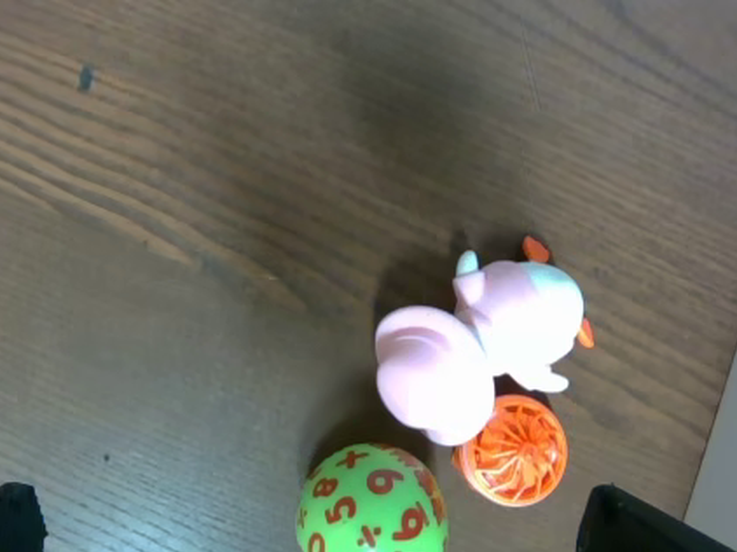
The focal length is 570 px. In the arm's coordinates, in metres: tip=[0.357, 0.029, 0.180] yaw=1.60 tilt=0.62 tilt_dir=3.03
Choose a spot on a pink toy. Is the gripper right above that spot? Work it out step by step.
Pink toy: pixel (509, 334)
Spot straight below the gripper: (258, 439)
Gap right in the picture: about 0.112 m
Gap up in the picture: about 0.051 m
Picture right, in the arm's axes = (cos(yaw), sin(yaw)) = (cos(1.60), sin(1.60)) = (-0.029, 1.000)
Picture up, in the arm's axes = (-sin(yaw), cos(yaw)) = (-1.000, -0.029)
Move = gap right * picture right + gap up * picture up = 0.112 * (-0.029, 1.000) + 0.051 * (-1.000, -0.029) = (-0.054, 0.111) m
New position = tip + move = (0.357, 0.029) + (-0.054, 0.111) = (0.303, 0.140) m
Distance to move = sqrt((-0.054)^2 + 0.111^2) = 0.123 m
Lined up (within 0.02 m)? 0.123 >= 0.02, so no
